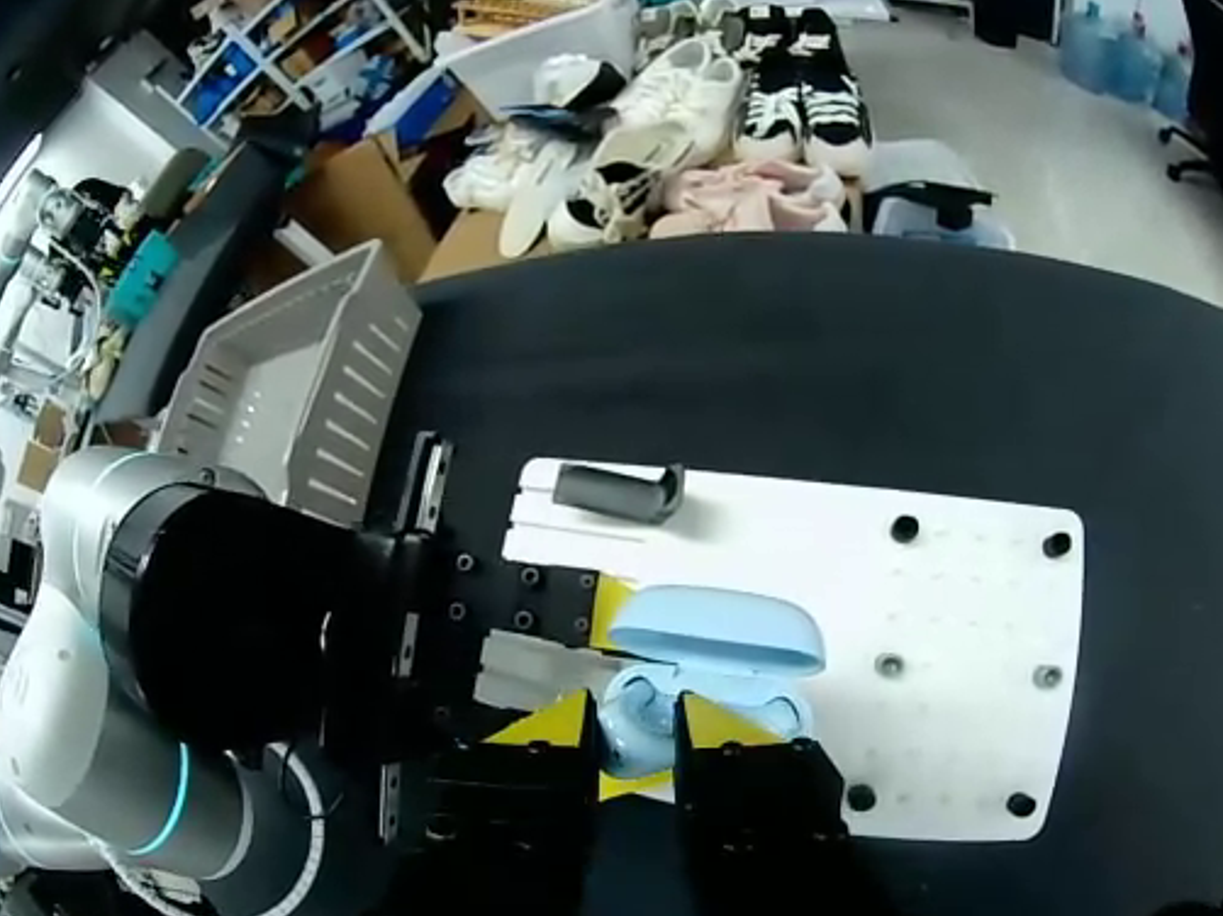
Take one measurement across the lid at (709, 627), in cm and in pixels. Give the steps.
Physical span ≈ 4.3 cm
Edges: (614, 617), (822, 639)
Span in the image = √((822 - 614)² + (639 - 617)²) = 209 px
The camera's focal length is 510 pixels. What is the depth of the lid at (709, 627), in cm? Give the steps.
Distance = focal length × physical span / span in the image = 510 × 4.3 / 209 = 10.5 cm
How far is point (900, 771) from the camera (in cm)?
18.1
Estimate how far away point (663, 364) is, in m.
0.286
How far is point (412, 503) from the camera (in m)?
0.149
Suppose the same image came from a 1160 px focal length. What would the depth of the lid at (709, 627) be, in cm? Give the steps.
Distance = focal length × physical span / span in the image = 1160 × 4.3 / 209 = 23.9 cm
